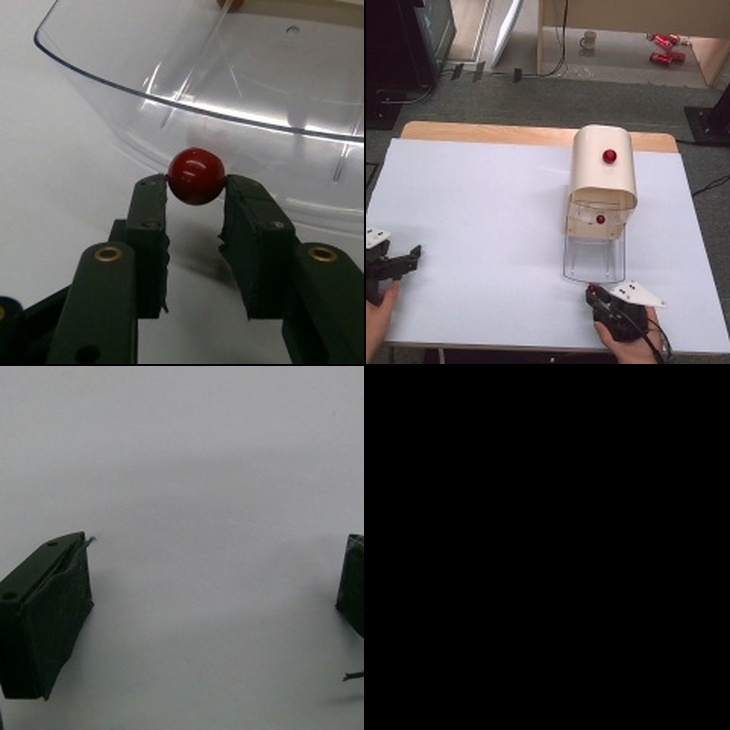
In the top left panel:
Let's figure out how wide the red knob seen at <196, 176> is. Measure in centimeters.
The red knob seen at <196, 176>: about 1.7 cm.

